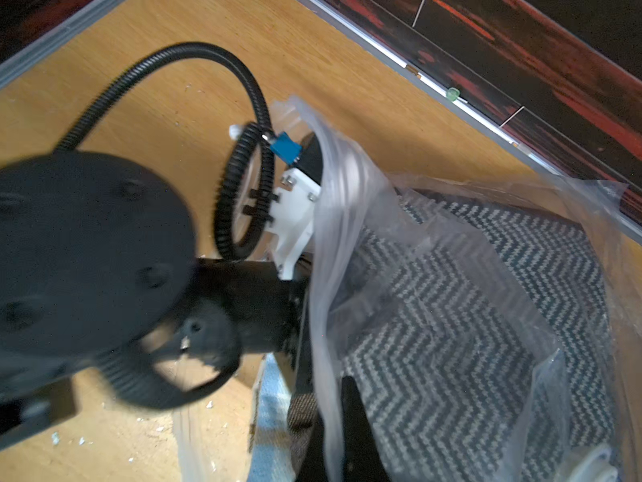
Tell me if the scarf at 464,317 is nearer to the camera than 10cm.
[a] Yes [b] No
[b]

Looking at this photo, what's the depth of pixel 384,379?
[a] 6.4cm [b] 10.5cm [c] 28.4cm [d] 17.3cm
[d]

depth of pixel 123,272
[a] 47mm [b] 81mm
[b]

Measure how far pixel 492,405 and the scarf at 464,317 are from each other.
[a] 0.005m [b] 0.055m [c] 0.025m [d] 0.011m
[b]

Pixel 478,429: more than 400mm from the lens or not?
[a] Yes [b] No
[b]

